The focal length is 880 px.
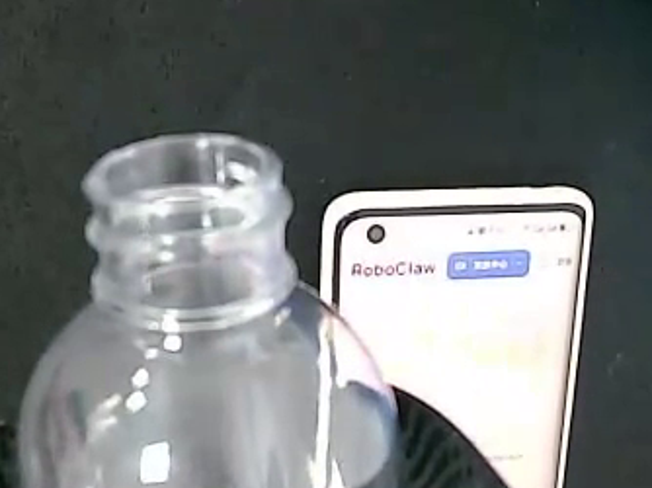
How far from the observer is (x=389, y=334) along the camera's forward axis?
232 mm

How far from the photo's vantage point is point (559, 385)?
0.246 meters

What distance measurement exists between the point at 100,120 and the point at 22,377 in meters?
0.068

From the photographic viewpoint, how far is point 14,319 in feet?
0.708

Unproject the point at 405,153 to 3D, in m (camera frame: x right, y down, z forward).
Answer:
(0.020, -0.023, 0.229)

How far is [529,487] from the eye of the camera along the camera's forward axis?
251 mm

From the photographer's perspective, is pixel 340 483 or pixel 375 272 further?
pixel 375 272

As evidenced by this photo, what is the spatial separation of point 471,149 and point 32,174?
11.0cm

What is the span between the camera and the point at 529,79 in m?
0.232

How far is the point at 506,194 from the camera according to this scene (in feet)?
0.764

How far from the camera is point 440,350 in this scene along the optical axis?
235 mm

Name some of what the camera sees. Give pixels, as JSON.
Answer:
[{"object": "open bottle", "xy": [202, 338]}]

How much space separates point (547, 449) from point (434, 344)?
0.155 ft

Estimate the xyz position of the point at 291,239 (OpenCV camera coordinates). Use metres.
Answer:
(-0.009, -0.001, 0.226)

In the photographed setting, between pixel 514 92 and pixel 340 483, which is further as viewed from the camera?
pixel 514 92

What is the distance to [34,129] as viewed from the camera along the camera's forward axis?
208 mm
